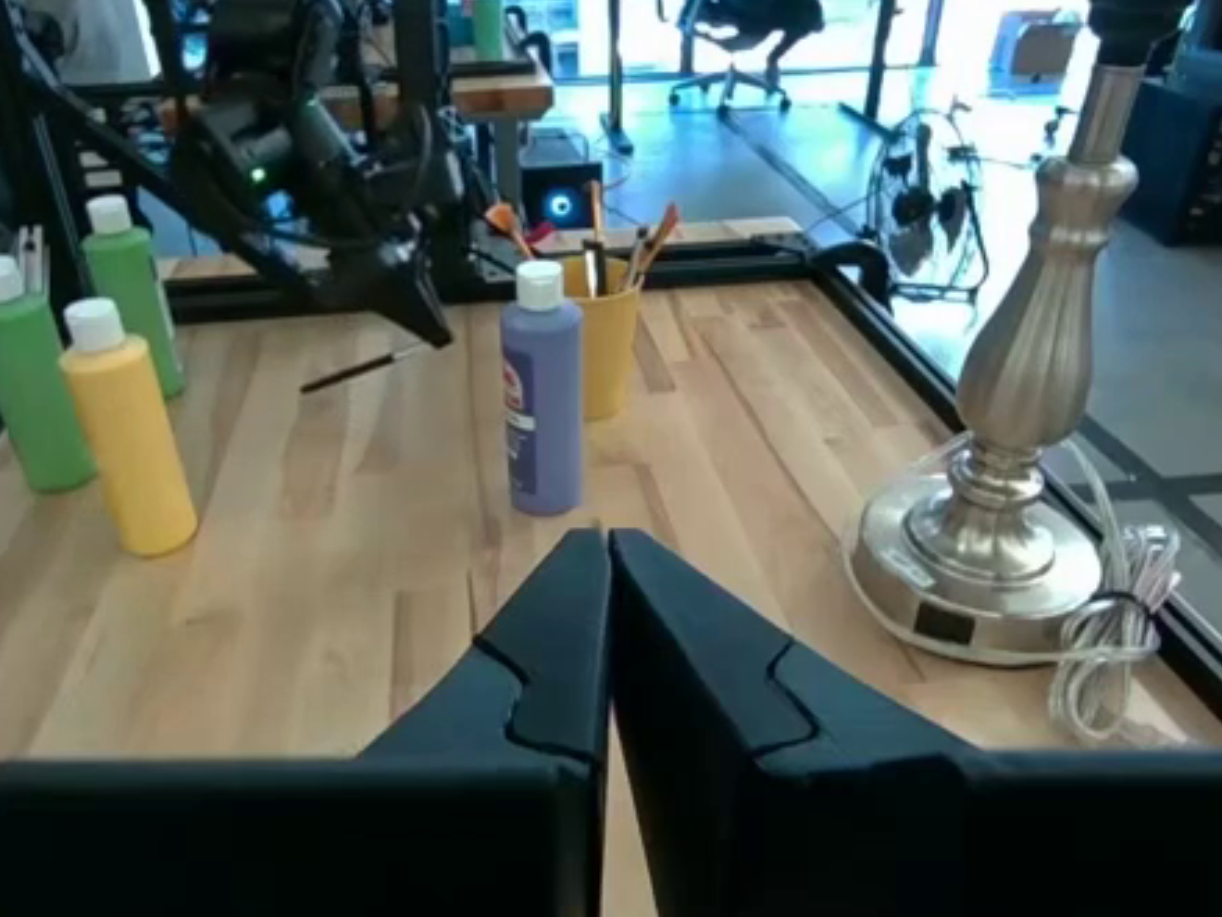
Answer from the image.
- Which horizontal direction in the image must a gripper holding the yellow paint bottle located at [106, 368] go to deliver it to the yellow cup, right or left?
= right
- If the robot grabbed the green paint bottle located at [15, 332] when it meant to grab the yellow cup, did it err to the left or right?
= left
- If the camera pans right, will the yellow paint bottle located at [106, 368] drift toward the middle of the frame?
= no
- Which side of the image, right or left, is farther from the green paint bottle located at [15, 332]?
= right
